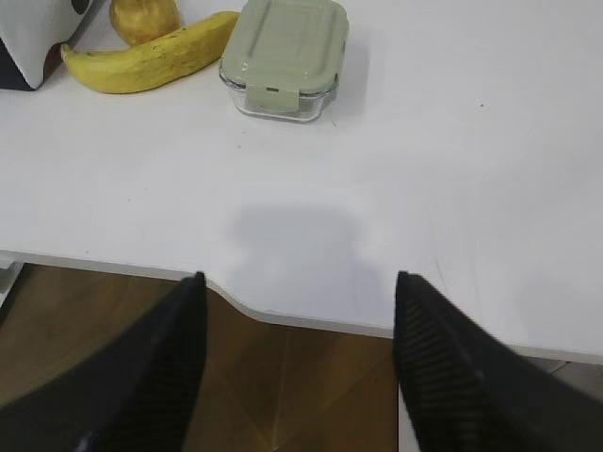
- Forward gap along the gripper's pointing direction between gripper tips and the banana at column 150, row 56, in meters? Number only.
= 0.360
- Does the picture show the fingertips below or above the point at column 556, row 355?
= above
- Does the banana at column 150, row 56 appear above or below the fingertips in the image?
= above
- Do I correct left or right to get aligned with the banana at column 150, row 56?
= left
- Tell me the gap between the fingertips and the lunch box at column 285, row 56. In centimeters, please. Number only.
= 32.3
